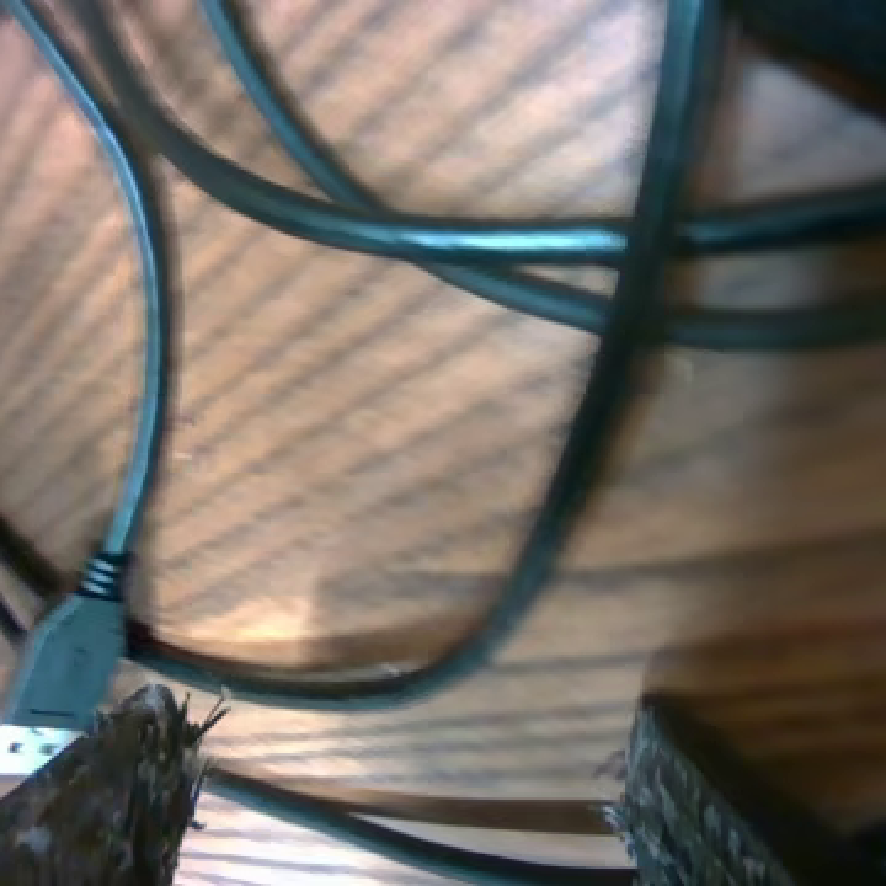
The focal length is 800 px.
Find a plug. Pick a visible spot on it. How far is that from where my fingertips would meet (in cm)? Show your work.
Where the fingertips would meet: pixel (419, 732), depth ≈ 9.5 cm
Plug: pixel (70, 655), depth ≈ 14.2 cm
Ahead = object depth − fingertip depth = 14.2 − 9.5 = 4.7 cm
Right of the fingertips ≈ -6.3 cm
Down from the fingertips ≈ 0.4 cm
Distance = √(ahead² + right² + down²) = √(4.7² + (-6.3)² + 0.4²) = 7.9 cm
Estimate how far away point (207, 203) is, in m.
0.12
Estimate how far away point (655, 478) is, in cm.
8.9
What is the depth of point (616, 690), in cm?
9.8
